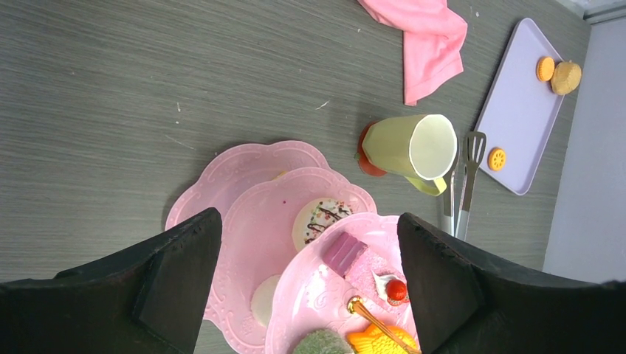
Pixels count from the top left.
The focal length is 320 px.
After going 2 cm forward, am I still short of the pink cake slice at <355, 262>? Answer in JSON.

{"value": false}

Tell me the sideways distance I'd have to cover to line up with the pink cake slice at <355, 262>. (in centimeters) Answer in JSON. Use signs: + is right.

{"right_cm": 3.0}

